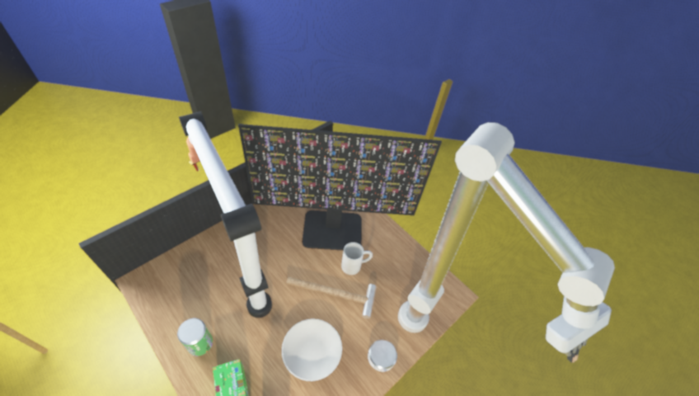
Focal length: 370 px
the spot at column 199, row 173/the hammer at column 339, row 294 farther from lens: The spot at column 199, row 173.
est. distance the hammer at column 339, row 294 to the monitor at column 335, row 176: 0.39 m.
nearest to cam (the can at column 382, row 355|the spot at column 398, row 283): The can at column 382, row 355.
